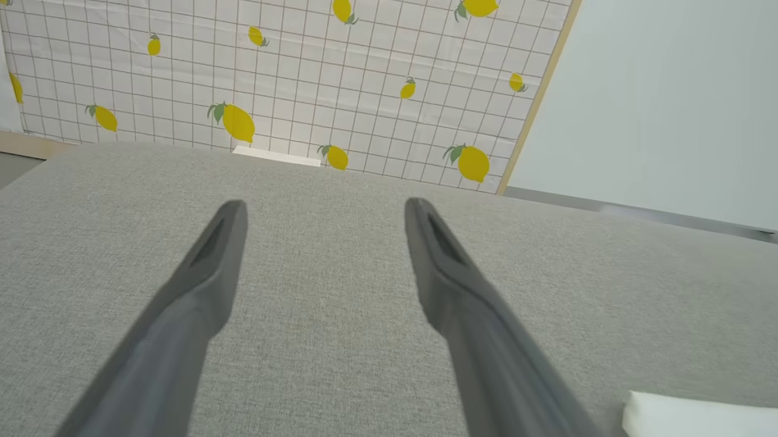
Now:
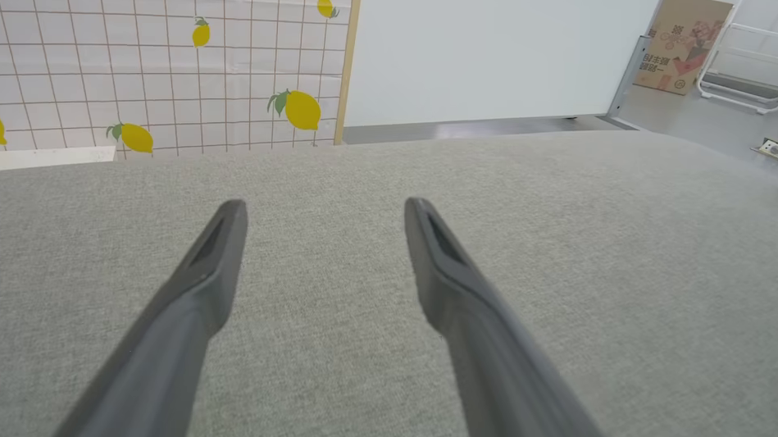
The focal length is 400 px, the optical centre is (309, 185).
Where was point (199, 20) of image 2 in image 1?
[409, 79]
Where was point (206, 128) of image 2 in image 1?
[389, 161]
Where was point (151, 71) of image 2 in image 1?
[362, 111]
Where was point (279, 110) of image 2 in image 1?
[453, 159]
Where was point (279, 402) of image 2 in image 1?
hidden
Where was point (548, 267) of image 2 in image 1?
[658, 304]
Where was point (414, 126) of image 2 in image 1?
[578, 200]
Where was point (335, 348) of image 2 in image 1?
[513, 296]
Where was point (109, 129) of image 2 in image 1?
[320, 147]
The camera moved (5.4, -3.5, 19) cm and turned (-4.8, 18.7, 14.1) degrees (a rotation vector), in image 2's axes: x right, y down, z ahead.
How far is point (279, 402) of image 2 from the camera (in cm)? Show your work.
Same point in image 1: hidden, so can't triangulate
Depth by eye: about 13.9 cm
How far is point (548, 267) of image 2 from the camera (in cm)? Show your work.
Same point in image 1: (658, 304)
Lens distortion: too large to triangulate
Depth by eye: about 21.6 cm
